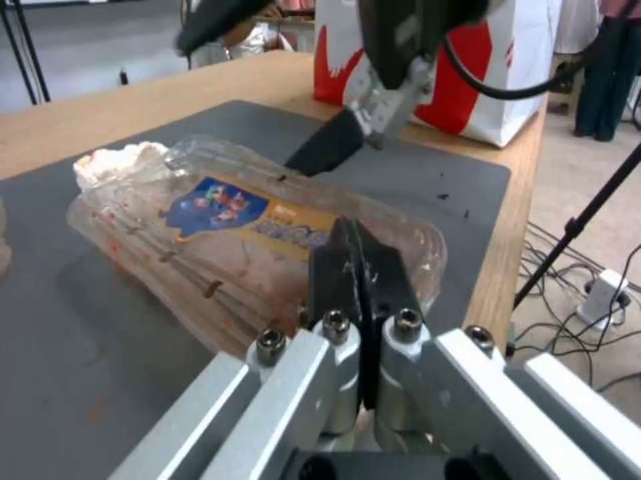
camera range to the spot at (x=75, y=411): 13 cm.
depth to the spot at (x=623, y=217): 180 cm.
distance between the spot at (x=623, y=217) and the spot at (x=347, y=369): 242 cm.
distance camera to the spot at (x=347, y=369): 9 cm.
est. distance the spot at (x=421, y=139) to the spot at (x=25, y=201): 38 cm.
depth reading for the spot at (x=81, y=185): 25 cm.
